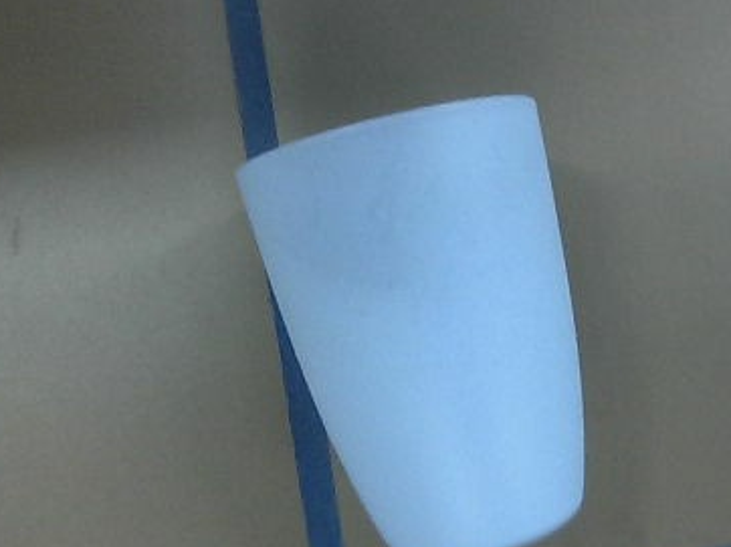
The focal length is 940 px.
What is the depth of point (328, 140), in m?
0.212
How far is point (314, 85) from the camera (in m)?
0.284
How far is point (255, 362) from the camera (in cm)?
27.8
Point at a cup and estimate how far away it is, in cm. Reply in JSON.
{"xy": [404, 225], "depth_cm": 21.2}
